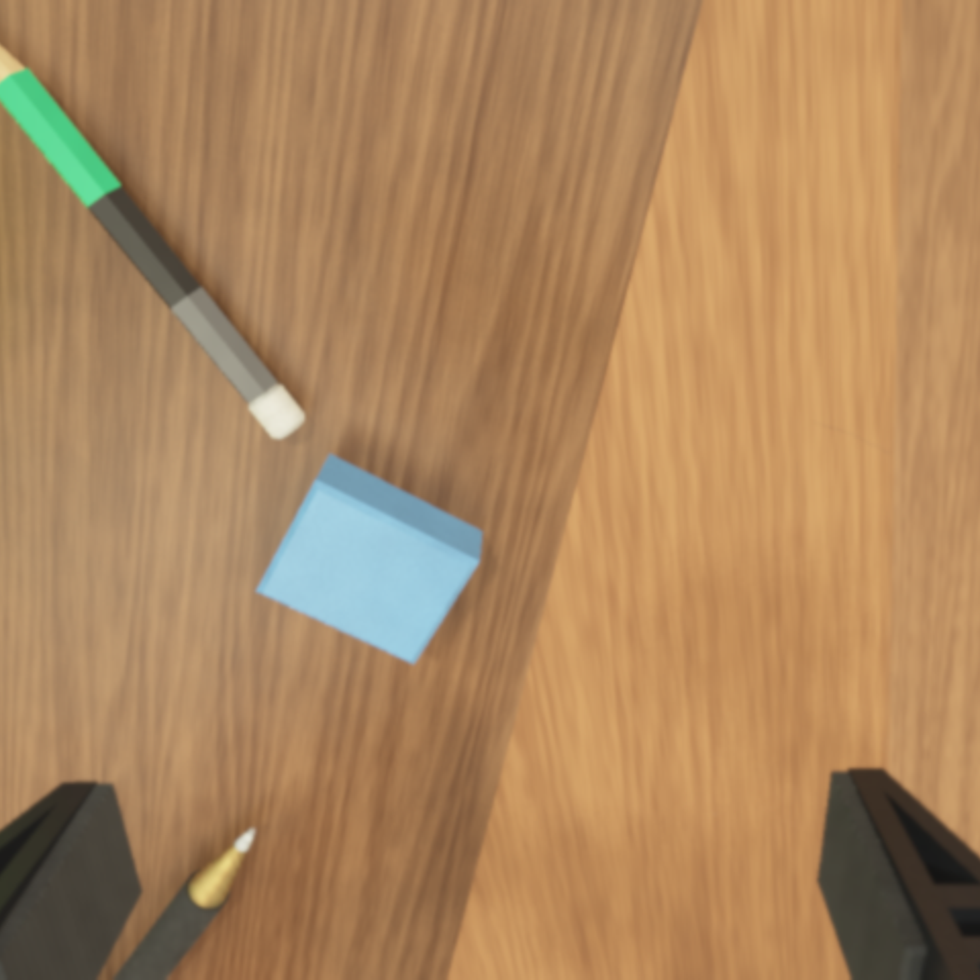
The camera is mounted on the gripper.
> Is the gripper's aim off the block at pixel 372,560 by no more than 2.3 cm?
Nope.
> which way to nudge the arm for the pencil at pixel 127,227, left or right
Pretty sure it's left.
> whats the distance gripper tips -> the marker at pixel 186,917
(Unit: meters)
It measures 0.190 m.
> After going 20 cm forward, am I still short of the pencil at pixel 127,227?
Nope.
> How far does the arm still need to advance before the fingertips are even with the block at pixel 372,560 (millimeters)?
About 98 mm, forward only.
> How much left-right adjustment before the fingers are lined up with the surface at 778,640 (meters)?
For the surface at 778,640: 0.067 m right.
